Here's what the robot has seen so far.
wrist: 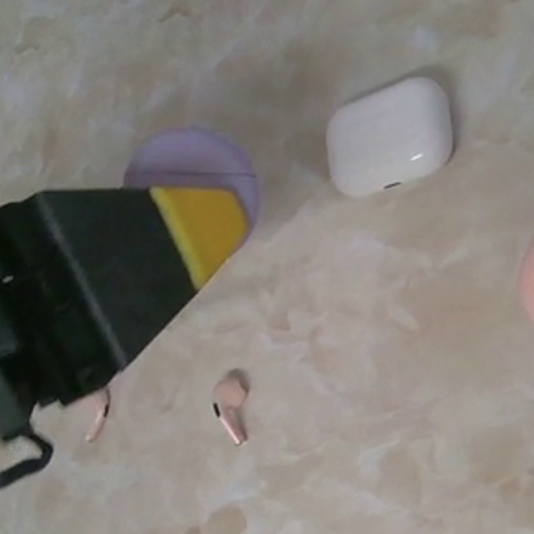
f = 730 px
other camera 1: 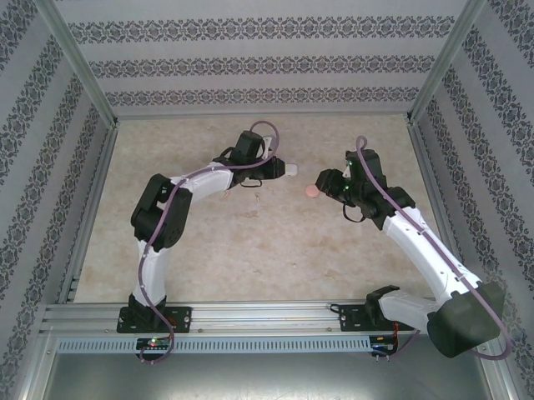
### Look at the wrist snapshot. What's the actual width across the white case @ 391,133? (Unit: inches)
About 2.3 in across.

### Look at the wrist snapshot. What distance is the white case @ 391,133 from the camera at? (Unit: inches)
12.3 in from the camera.

